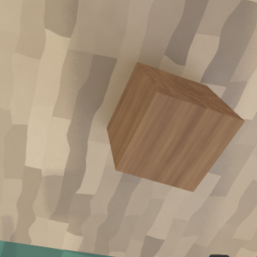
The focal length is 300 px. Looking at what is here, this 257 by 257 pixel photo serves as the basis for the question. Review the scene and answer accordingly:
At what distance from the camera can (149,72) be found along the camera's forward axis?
18.5 centimetres

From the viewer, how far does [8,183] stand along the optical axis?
22.7 cm

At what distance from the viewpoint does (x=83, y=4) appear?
0.576 ft

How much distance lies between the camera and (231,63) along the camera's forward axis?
0.21 m

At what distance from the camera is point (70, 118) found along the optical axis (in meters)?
0.21

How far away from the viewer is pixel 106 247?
0.28 m

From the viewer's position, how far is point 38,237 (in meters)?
0.26

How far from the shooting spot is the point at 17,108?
198 millimetres

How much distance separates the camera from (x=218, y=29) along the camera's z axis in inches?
7.80

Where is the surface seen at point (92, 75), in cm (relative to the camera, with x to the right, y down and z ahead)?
(-2.4, -3.5, 19.7)

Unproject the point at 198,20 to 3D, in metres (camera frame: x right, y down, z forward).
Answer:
(0.039, -0.064, 0.193)

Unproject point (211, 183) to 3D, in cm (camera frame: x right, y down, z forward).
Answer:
(6.5, 4.5, 25.9)
